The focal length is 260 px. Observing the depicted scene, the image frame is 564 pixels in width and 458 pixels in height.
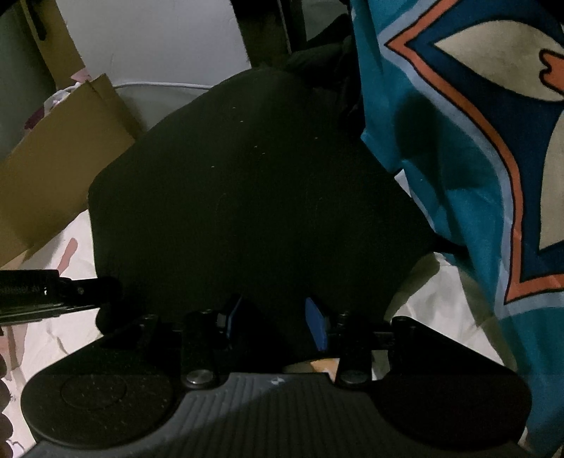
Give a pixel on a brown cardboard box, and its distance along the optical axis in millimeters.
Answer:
(60,162), 320 millimeters

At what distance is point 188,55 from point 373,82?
290 millimetres

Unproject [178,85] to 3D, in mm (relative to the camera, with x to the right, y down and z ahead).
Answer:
(-149, -228, 324)

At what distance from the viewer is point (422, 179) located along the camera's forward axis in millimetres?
166

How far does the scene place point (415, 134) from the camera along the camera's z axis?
142 millimetres

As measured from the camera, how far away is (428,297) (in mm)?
181

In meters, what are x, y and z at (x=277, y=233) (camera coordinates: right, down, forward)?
(-0.001, -0.004, 0.182)

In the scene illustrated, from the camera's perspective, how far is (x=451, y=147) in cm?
11.5

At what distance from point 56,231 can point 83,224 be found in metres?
0.145

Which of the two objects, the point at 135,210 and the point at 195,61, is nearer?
the point at 135,210

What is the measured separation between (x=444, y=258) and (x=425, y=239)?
36mm

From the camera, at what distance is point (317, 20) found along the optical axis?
1.348ft

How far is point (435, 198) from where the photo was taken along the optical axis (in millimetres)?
164

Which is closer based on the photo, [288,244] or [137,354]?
[137,354]

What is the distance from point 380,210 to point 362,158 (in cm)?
5.2

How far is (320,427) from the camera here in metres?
0.041

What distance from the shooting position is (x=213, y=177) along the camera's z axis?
0.203m

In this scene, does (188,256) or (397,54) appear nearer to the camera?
(397,54)
